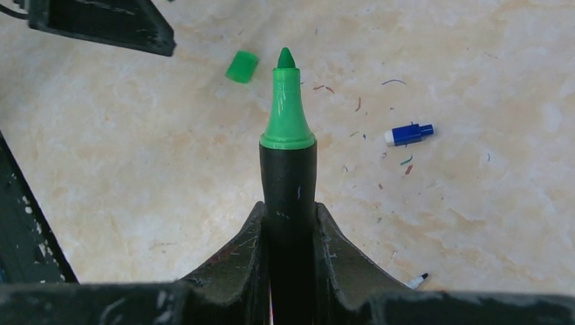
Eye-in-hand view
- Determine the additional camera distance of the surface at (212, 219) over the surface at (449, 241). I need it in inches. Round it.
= 3
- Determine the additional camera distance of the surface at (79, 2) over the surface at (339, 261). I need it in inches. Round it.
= 6
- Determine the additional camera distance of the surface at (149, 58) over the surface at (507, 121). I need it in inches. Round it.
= 7
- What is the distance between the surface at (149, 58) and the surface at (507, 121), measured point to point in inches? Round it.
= 16
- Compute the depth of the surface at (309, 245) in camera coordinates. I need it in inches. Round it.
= 4
